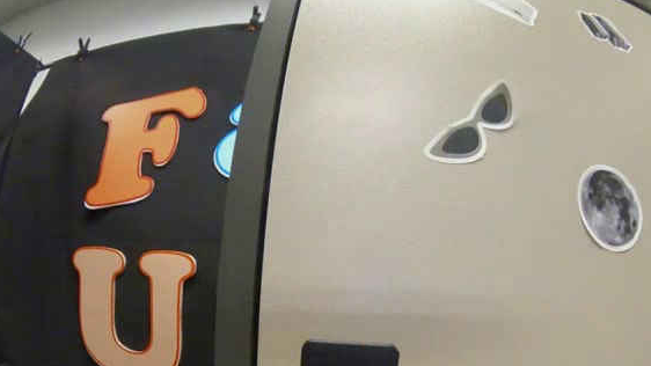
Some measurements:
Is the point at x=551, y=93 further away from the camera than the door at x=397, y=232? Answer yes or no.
Yes
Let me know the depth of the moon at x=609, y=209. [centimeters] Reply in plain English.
Roughly 13.9 centimetres from the viewpoint.
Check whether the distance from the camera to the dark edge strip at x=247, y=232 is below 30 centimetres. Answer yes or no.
Yes
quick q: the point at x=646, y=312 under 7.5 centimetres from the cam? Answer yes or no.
No
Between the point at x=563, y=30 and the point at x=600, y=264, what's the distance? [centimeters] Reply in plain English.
I get 16.0 centimetres.
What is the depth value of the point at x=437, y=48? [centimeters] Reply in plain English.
I'd say 17.0 centimetres.
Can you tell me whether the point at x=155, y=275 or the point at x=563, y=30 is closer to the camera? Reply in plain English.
The nearer one is the point at x=563, y=30.
